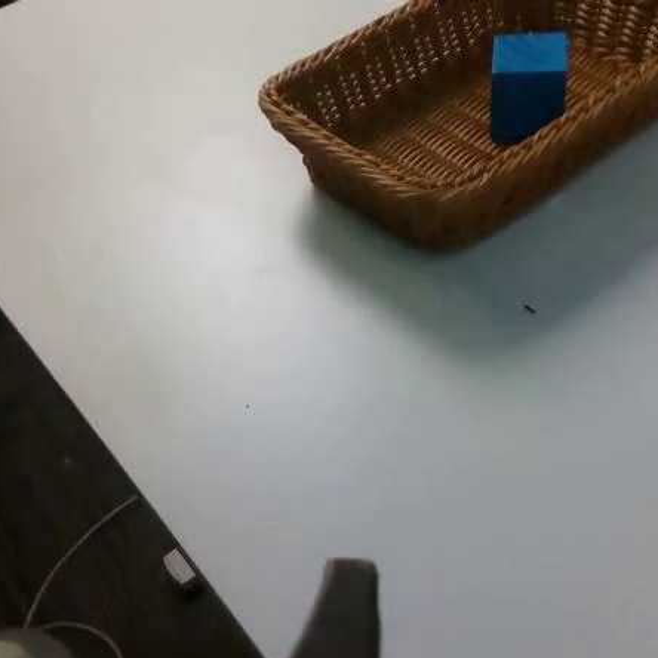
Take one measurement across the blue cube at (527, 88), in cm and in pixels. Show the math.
True size ≈ 4.7 cm
Endpoints: (492, 88), (565, 88)
Size in pixels = 565 - 492 = 73 px
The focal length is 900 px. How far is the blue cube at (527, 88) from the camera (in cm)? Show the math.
Distance = focal length × true size / size in pixels = 900 × 4.7 / 73 = 57.9 cm
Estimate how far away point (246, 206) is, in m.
0.646
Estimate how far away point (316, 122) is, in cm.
65.2
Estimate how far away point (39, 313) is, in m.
0.595
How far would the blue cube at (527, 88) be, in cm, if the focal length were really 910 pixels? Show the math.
Distance = focal length × true size / size in pixels = 910 × 4.7 / 73 = 58.6 cm
